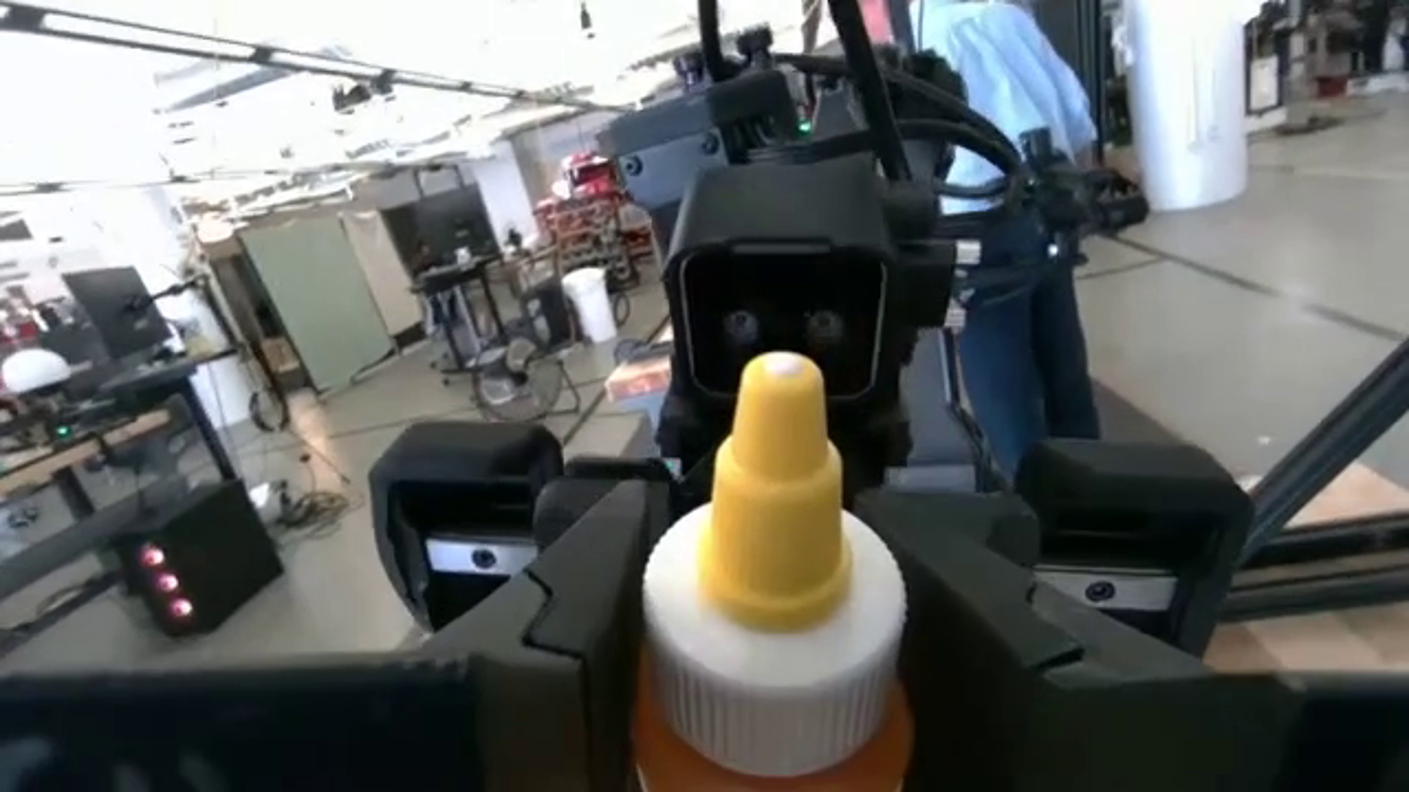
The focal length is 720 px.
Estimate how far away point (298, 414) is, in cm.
527.5
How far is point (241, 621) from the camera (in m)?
2.943
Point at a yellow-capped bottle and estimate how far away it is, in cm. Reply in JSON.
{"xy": [771, 700], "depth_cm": 6.7}
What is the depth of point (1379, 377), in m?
0.438
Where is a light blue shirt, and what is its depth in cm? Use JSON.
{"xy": [985, 36], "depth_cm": 149.8}
